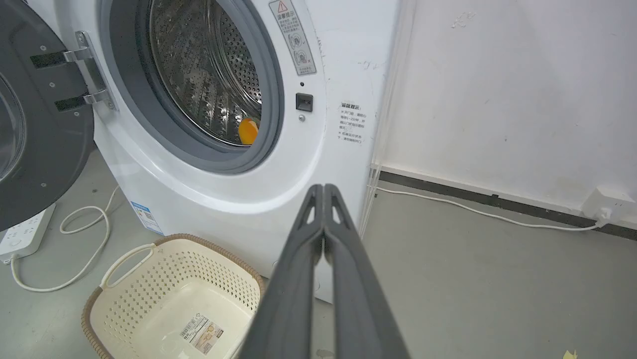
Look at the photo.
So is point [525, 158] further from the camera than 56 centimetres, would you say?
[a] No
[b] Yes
[b]
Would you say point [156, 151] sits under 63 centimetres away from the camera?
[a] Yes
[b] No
[a]
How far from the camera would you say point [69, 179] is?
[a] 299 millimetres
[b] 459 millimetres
[b]
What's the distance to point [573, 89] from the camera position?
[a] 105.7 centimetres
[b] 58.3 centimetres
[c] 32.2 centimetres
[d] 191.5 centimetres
[b]
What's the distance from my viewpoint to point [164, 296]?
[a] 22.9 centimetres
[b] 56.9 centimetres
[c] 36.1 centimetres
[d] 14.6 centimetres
[b]
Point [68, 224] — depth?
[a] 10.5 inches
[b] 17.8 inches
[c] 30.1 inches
[c]
